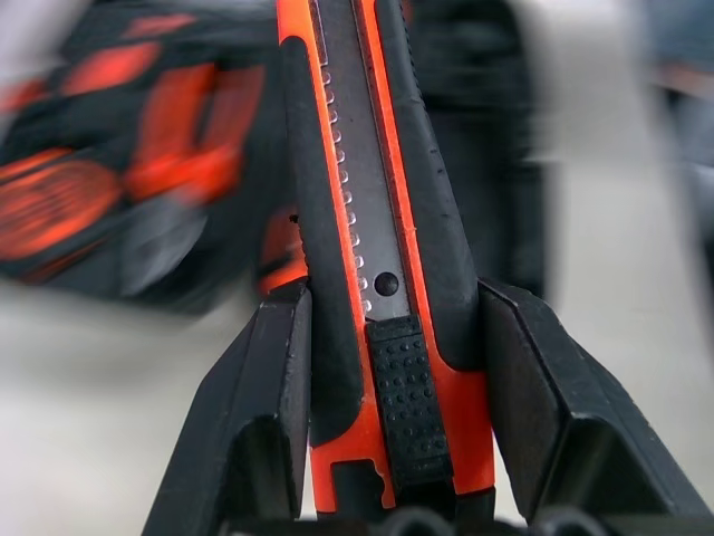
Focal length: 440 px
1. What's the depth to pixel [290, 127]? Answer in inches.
4.1 inches
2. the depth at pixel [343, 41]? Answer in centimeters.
10.9 centimeters
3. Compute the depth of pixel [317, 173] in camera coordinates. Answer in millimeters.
100 millimeters
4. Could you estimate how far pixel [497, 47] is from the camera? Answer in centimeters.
26.0 centimeters
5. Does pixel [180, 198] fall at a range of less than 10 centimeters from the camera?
no
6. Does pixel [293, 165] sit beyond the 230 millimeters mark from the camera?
no
